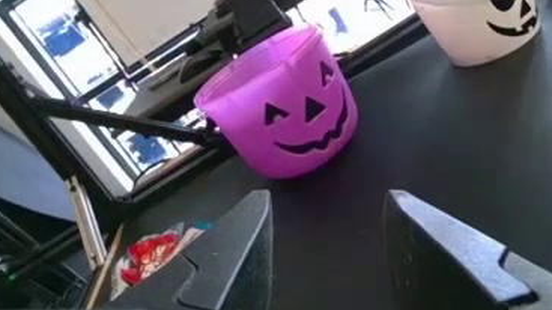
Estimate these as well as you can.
Query: How far into the scene is the spot at pixel column 2, row 116, counting from the camera in m?
Result: Depth: 3.43 meters.
Query: Which one is less deep in the scene, the spot at pixel column 116, row 115 or the spot at pixel column 24, row 188?
Result: Looks like the spot at pixel column 116, row 115.
Query: Out of the spot at pixel column 182, row 24 and the spot at pixel column 229, row 268, which is closer in?
Result: The spot at pixel column 229, row 268, I think.
Query: ok so the spot at pixel column 21, row 217 and the spot at pixel column 285, row 131, which one is further away from the camera in this shot
Result: Looks like the spot at pixel column 21, row 217.
